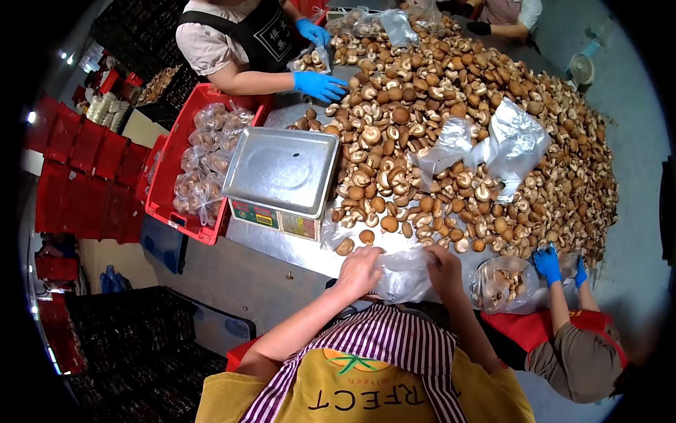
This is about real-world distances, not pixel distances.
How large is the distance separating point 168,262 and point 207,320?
2.374 feet

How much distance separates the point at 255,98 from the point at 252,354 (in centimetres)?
88.5

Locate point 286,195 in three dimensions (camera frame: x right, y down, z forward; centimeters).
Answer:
(-17.0, -4.5, 59.5)

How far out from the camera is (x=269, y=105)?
74.1cm

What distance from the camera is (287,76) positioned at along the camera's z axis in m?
0.58

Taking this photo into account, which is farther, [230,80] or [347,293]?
[230,80]

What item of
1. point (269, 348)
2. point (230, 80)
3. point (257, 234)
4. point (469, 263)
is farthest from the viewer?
point (257, 234)

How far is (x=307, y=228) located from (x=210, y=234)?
36.8 centimetres

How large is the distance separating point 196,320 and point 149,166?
144.2cm

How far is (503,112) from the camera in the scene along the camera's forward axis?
0.49 metres

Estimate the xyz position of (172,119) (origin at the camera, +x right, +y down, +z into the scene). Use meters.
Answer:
(-1.269, -0.670, 1.086)

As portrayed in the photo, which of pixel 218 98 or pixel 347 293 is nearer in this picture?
pixel 347 293

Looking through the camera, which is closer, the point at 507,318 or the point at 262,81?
the point at 262,81

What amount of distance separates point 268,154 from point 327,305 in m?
0.47

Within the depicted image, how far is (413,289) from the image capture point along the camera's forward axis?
0.49 m

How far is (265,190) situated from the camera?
603mm

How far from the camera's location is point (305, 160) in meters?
0.61

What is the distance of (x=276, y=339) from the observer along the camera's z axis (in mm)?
368

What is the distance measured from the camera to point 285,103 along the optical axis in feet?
2.71

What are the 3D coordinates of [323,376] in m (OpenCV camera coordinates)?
(-0.029, 0.203, 0.209)

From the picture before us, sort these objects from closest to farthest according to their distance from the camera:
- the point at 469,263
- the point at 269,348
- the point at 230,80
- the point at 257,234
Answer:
the point at 269,348, the point at 230,80, the point at 469,263, the point at 257,234

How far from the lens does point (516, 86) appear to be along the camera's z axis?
1.370 feet

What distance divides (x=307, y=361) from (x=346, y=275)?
0.758 feet
